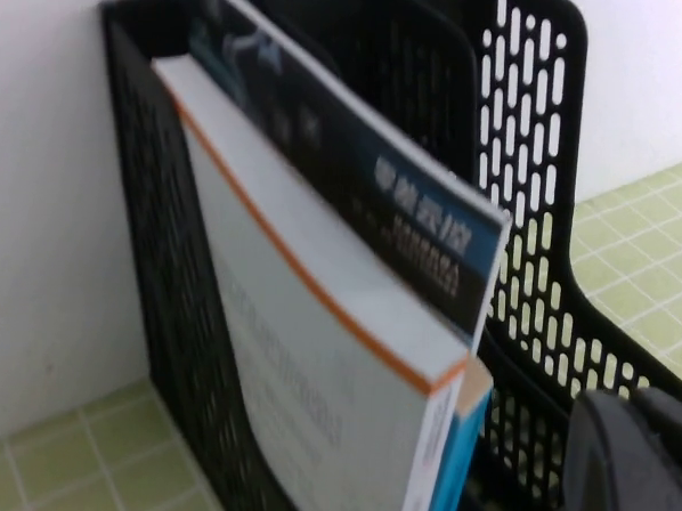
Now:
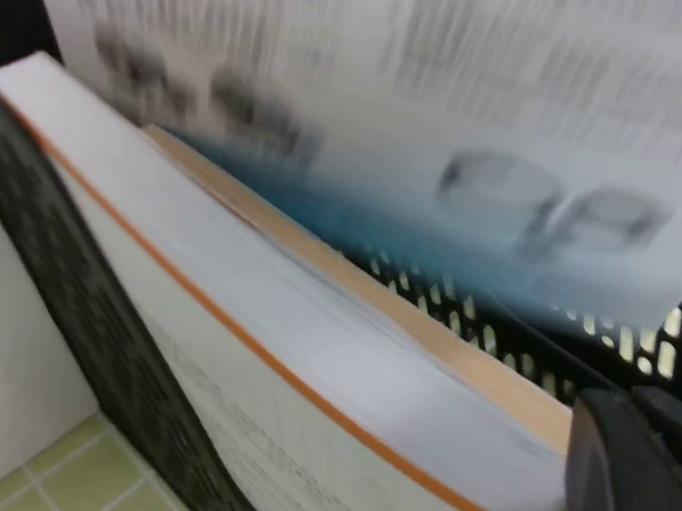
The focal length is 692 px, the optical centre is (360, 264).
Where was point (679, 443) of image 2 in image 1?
on the gripper
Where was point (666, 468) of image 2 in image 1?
on the gripper
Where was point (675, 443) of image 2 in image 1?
on the gripper
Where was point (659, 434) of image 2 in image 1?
on the gripper
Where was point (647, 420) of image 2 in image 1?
on the gripper
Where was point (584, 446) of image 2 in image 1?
on the gripper
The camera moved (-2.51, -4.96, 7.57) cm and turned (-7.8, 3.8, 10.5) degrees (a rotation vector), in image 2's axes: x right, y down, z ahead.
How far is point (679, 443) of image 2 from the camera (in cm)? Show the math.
Match in image 1: it moves with the camera, so can't triangulate
Depth by eye ≈ 9.4 cm
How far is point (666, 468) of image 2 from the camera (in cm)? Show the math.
Match in image 1: it moves with the camera, so can't triangulate
Depth by eye ≈ 8.7 cm
